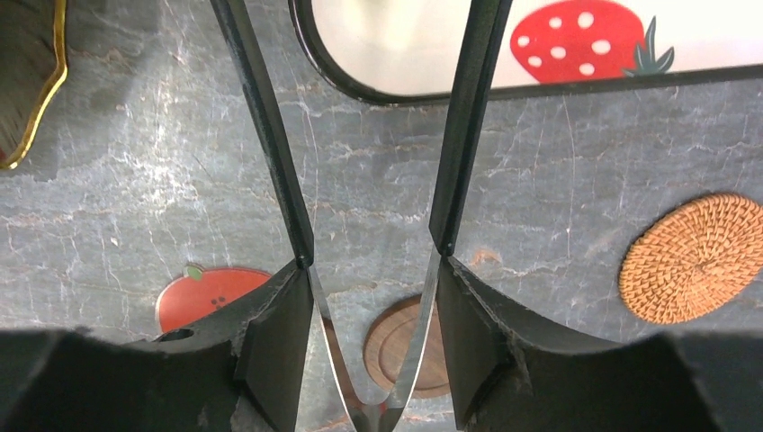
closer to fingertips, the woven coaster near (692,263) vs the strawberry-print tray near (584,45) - The strawberry-print tray
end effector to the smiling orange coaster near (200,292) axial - 3 cm
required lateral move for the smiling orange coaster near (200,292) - Left
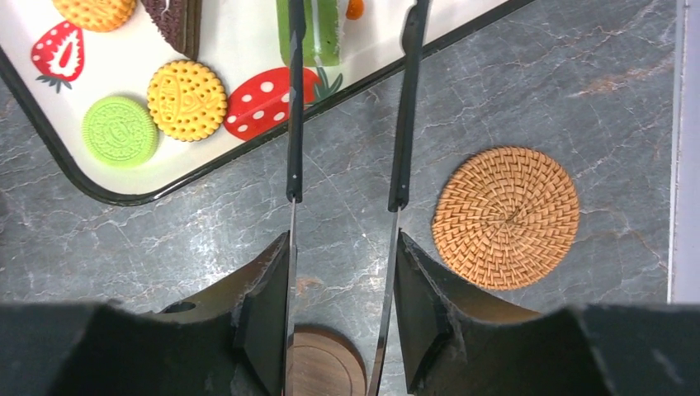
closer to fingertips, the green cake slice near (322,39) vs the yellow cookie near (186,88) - The green cake slice
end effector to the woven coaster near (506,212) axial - 6 cm
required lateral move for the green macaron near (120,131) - Left
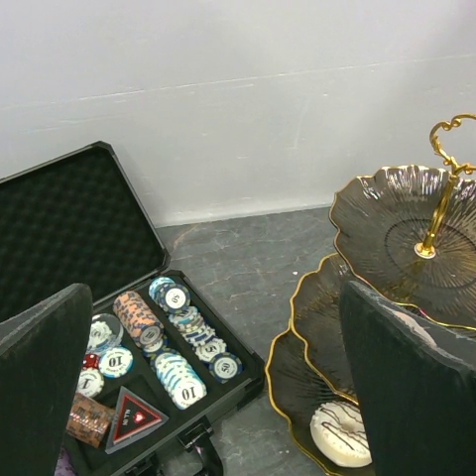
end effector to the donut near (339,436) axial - 3 cm
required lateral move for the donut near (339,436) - Right
